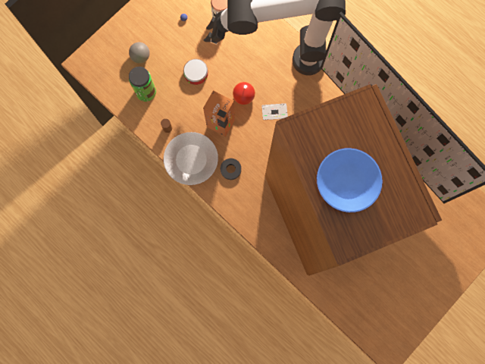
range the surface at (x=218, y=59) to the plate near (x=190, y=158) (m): 0.37
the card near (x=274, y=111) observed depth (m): 1.96
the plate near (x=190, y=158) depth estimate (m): 1.92
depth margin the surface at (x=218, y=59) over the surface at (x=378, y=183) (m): 0.71
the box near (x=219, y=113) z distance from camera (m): 1.75
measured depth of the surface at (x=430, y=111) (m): 1.48
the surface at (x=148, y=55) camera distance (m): 1.95
